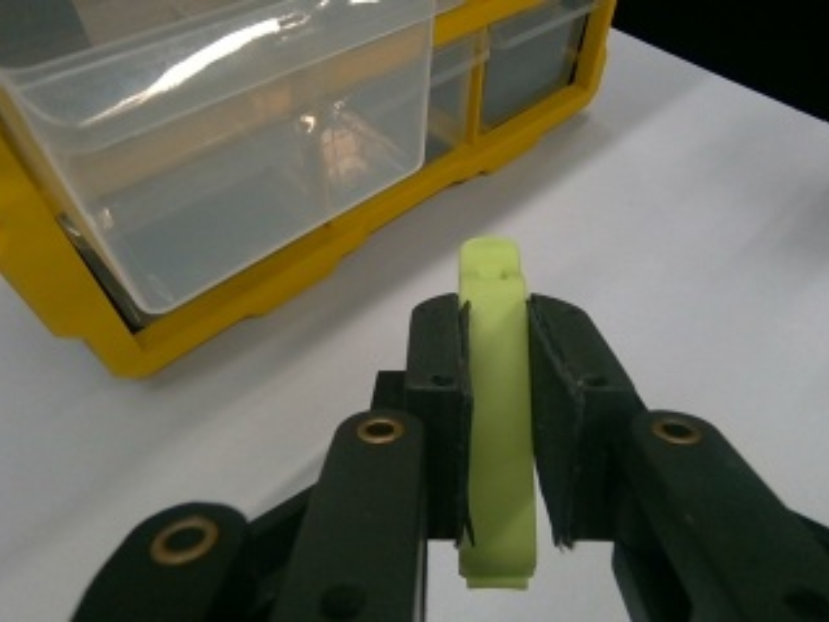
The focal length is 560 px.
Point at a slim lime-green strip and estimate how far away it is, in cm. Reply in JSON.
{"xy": [498, 561], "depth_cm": 8.1}
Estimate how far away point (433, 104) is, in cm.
34.2
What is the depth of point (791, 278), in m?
0.353
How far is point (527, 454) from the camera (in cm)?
8.5
